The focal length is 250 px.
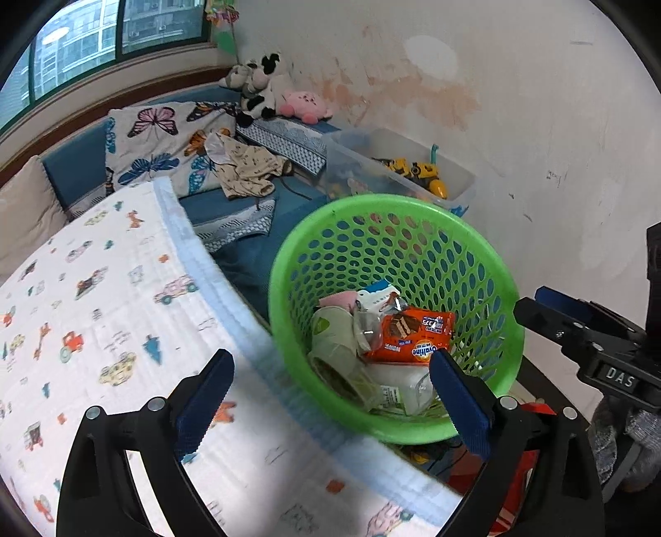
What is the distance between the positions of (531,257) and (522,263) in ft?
0.14

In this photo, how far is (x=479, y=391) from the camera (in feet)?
0.24

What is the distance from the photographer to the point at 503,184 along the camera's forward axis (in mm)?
621

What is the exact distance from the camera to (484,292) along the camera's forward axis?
27.6cm

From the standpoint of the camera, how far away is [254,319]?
0.22 metres

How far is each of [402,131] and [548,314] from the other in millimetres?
866

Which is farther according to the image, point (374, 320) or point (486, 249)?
point (374, 320)

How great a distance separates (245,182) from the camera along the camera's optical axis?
84.0cm

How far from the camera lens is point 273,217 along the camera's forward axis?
0.77 m

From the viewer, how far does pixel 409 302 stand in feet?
1.37

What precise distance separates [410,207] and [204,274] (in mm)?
254

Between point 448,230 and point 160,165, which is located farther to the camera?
point 160,165

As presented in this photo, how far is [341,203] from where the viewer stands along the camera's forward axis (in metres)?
0.28

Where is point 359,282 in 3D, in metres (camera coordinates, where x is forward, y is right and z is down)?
(0.407, 0.047, 0.002)

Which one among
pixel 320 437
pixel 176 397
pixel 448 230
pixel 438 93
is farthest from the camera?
pixel 438 93

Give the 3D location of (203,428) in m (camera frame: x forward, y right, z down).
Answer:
(0.074, -0.047, 0.054)

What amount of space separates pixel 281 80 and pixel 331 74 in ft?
0.71

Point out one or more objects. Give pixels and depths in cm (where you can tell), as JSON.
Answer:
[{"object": "green perforated basket", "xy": [384, 203], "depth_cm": 29.6}, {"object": "clear plastic bottle", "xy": [401, 384]}, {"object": "clear toy bin", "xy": [455, 186]}, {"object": "butterfly pillow", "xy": [156, 141], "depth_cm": 69.9}, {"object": "orange Ovaltine wrapper", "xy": [413, 339], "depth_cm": 31.9}, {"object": "small carton", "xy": [378, 293], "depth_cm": 37.9}]
